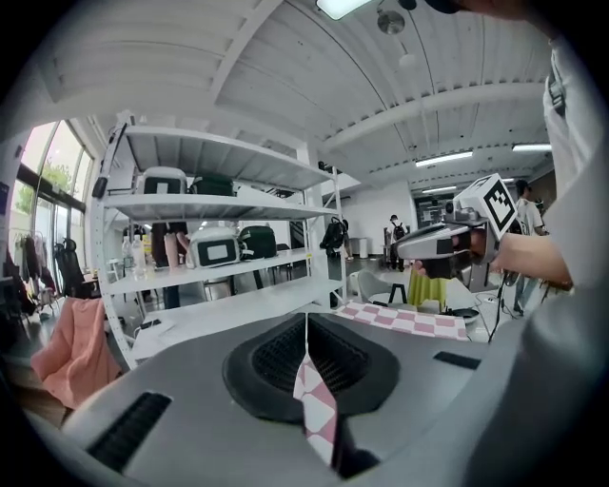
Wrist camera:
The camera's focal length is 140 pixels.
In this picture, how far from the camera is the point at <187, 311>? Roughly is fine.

90cm.

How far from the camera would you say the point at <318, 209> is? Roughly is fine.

138cm.

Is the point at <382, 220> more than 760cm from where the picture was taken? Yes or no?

No.

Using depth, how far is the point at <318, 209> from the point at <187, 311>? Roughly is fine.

147cm.

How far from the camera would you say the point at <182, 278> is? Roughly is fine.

59cm.

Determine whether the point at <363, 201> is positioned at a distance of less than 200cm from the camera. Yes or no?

No.

